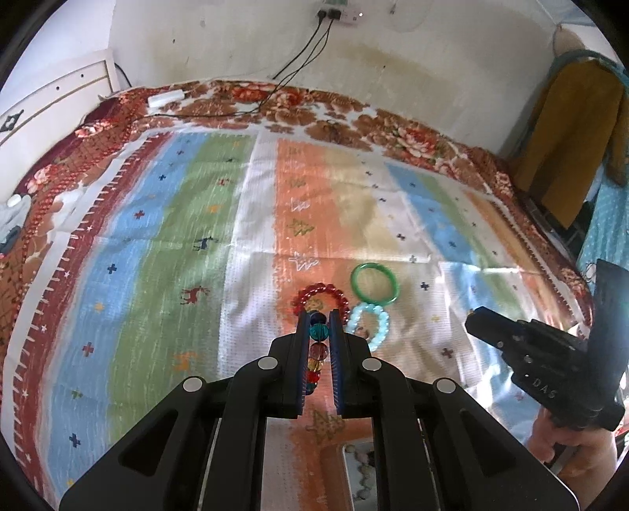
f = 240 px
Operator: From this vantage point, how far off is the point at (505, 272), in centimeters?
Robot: Maybe 46.9 cm.
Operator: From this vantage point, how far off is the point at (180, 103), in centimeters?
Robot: Maybe 60.0 cm.
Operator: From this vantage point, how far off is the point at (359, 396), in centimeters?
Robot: Maybe 6.5 cm.
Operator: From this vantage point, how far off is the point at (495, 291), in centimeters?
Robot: Maybe 41.0 cm.
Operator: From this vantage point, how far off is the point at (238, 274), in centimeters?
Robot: Maybe 29.1 cm.
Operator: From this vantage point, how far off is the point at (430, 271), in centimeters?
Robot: Maybe 38.5 cm.
